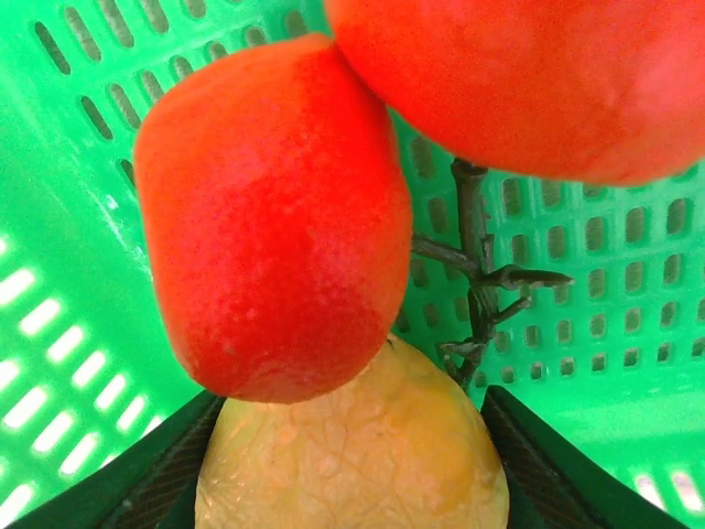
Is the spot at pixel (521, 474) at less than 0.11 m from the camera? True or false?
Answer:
true
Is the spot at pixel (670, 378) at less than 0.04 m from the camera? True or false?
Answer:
false
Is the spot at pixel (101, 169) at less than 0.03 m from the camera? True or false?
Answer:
false
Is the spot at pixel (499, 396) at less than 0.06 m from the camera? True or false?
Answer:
false
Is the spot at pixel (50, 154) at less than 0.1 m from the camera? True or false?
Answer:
true
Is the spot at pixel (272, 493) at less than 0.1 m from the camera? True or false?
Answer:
true
